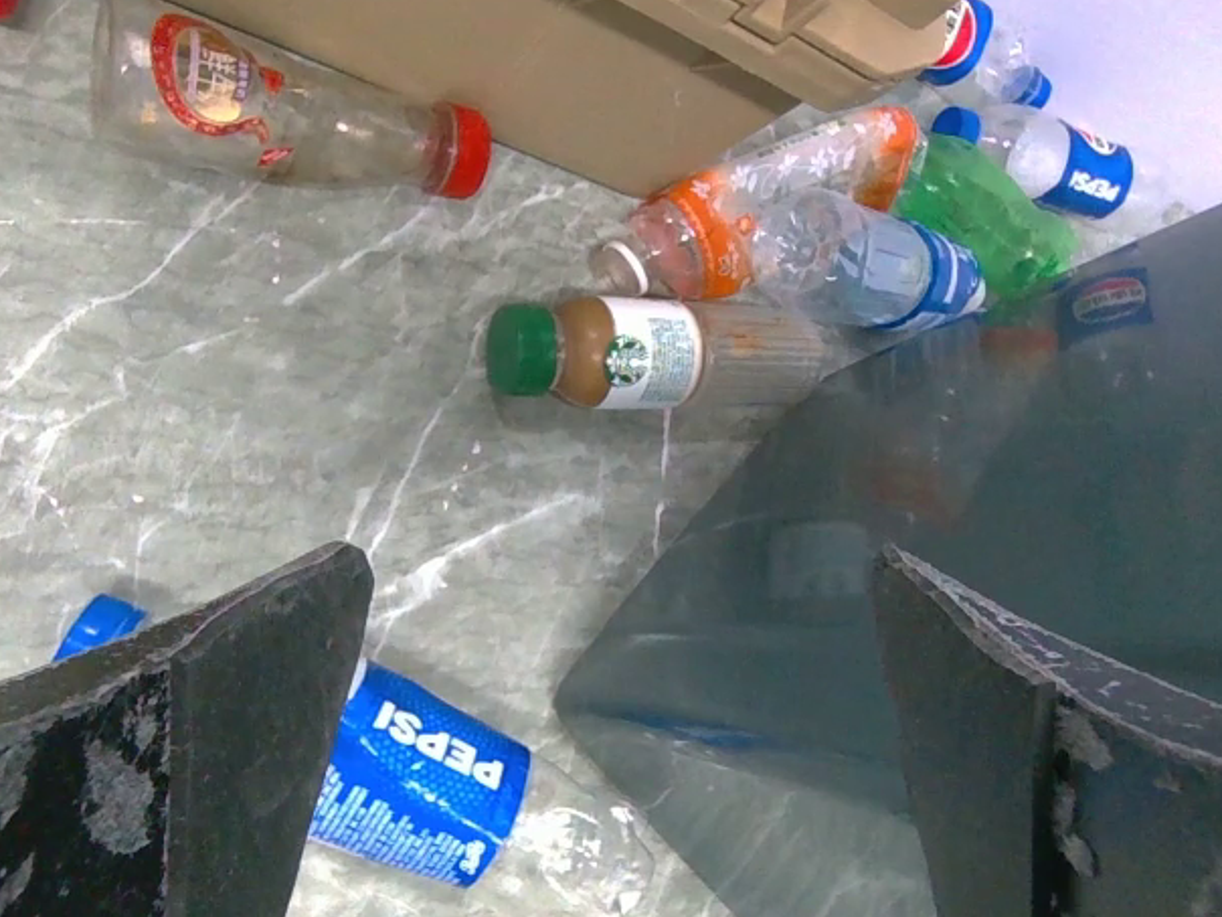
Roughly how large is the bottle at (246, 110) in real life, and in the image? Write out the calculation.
Physical size ~ 15.1 cm
Edges: (96, 58), (476, 191)
Size in pixels = sqrt((476 - 96)**2 + (191 - 58)**2) = 403 px
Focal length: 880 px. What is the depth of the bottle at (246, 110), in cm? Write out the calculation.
Depth = focal length * physical size / size in pixels = 880 * 15.1 / 403 = 33.0 cm
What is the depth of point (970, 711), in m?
0.10
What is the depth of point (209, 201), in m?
0.36
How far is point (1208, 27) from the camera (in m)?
0.61
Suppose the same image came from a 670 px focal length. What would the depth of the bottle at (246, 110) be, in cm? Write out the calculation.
Depth = focal length * physical size / size in pixels = 670 * 15.1 / 403 = 25.1 cm
